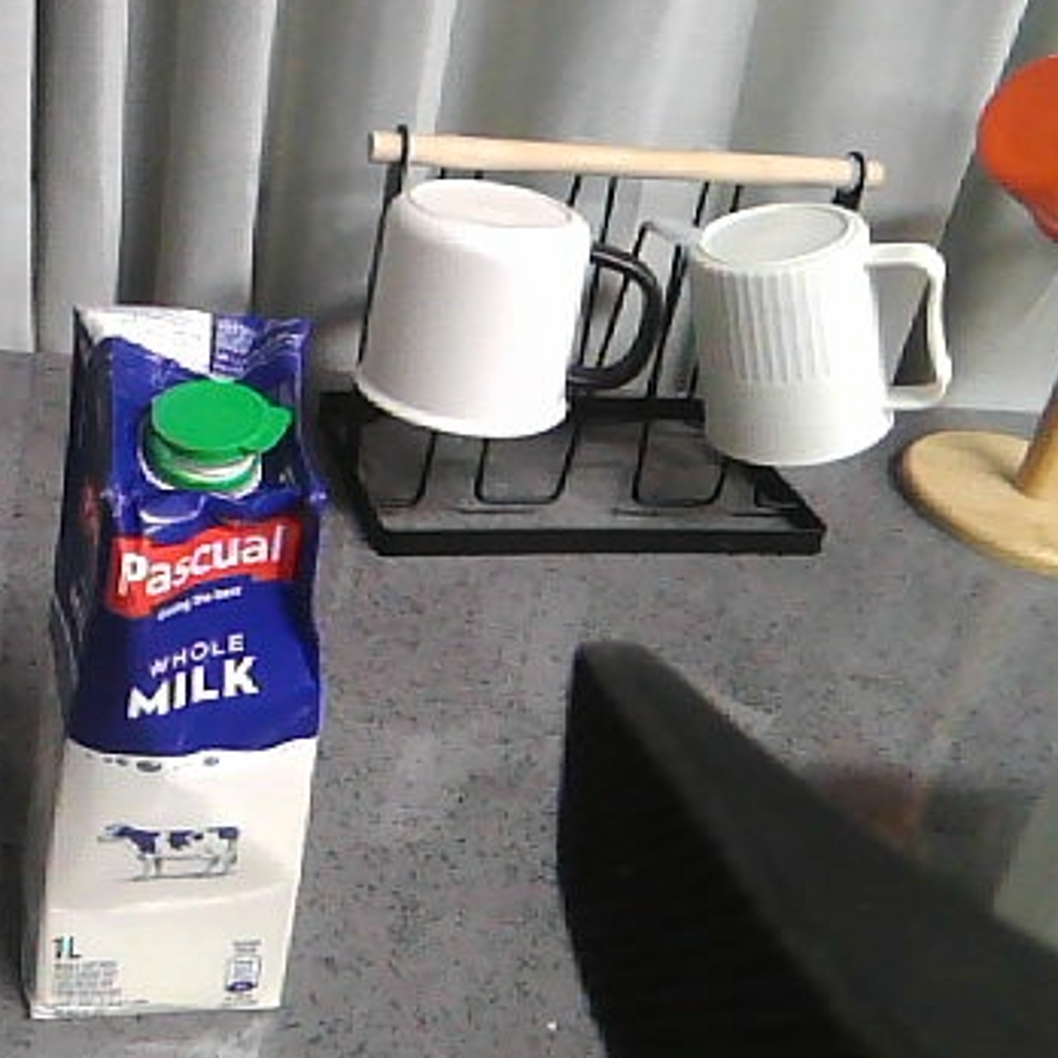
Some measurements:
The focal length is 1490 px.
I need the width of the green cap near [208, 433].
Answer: 33 millimetres
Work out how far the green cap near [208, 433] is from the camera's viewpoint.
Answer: 370 millimetres
